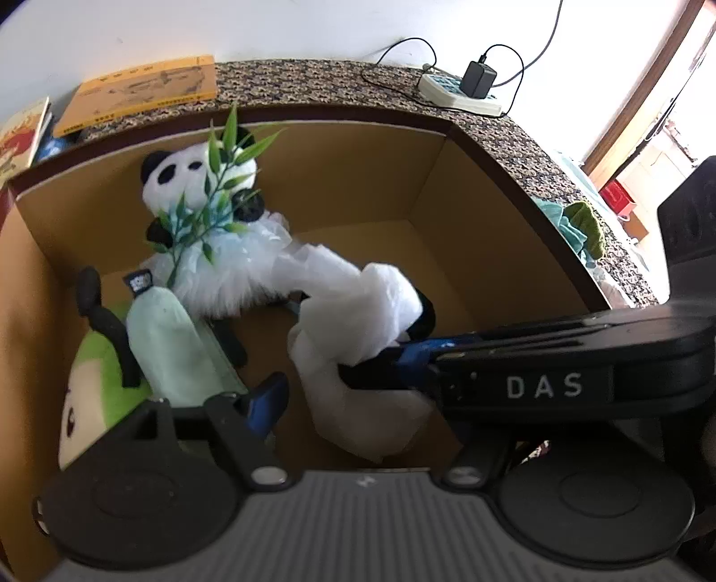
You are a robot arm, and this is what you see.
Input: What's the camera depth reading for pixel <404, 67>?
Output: Approx. 0.599 metres
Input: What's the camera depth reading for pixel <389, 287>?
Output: Approx. 0.123 metres
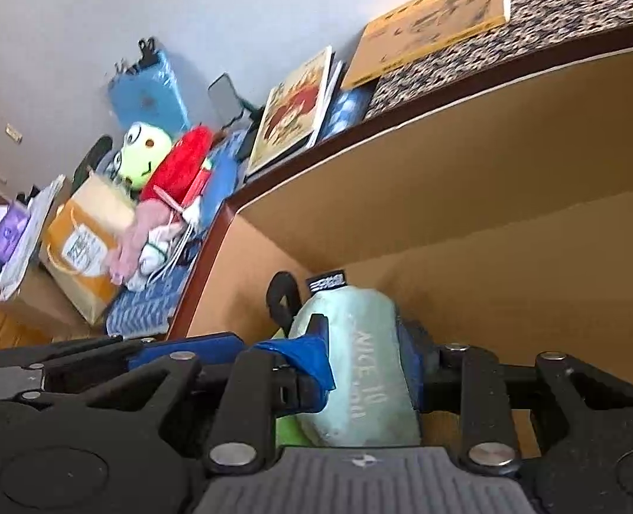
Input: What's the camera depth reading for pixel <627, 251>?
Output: Approx. 0.206 metres
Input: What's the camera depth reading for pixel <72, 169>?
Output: Approx. 1.418 metres
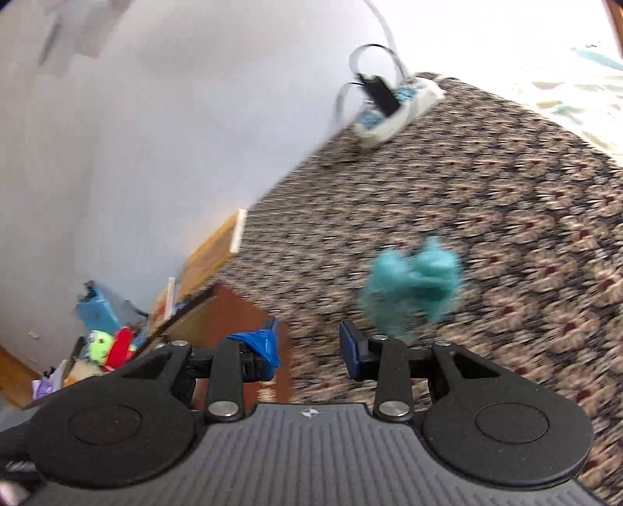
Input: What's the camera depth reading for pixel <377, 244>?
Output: Approx. 0.336 metres
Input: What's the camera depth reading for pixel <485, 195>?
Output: Approx. 0.259 metres
